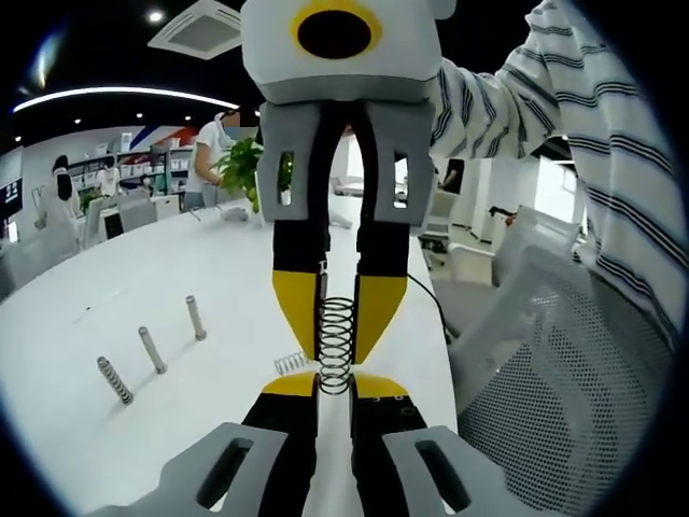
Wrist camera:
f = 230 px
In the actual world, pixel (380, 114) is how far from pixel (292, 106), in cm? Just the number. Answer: 4.1
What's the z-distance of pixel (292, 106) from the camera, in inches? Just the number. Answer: 3.4
